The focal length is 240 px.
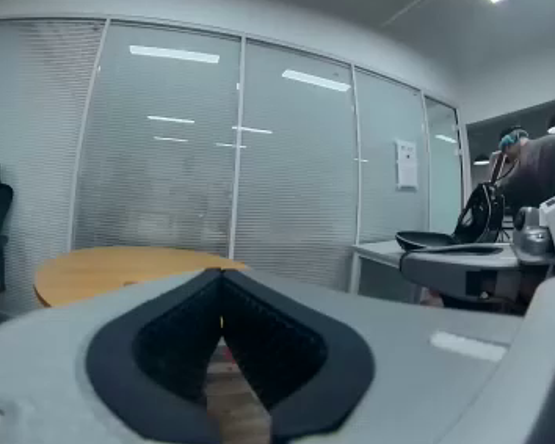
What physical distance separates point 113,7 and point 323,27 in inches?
76.75

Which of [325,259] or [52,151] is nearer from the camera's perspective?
[52,151]

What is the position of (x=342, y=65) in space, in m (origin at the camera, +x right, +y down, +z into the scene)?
(0.690, -1.424, 1.939)

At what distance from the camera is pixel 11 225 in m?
1.03

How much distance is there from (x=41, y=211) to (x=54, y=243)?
0.24 m

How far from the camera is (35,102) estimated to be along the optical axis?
94.5cm

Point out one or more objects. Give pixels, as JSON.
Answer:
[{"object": "glass wall", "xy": [235, 173]}]

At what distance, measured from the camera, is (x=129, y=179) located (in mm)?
1341

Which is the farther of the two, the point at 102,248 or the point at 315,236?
the point at 315,236

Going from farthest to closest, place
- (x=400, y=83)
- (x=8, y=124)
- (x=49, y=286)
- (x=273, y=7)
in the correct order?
1. (x=400, y=83)
2. (x=273, y=7)
3. (x=8, y=124)
4. (x=49, y=286)

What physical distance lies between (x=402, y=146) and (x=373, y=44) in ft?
3.78

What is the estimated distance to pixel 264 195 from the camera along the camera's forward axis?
174.3 centimetres

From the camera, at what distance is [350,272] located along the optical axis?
2175mm

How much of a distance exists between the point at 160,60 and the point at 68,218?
132.5cm

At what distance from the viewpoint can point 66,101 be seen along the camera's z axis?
3.450 ft

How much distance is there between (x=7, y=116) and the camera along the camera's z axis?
86.1 cm

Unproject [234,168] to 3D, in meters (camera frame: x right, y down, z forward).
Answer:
(-0.299, -0.371, 1.628)

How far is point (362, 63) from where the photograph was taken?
2.04 meters
